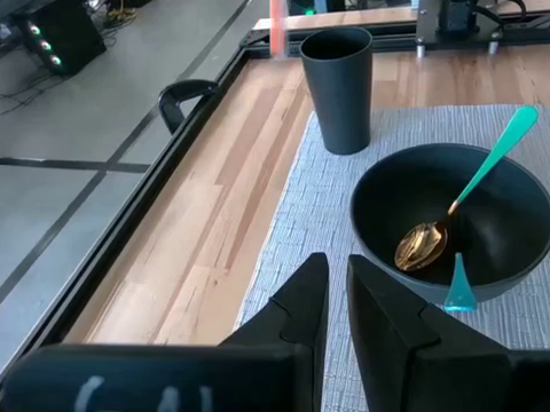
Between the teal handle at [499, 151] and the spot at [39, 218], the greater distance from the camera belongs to the spot at [39, 218].
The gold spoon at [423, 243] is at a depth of 1ft.
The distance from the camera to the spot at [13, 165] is 8ft.
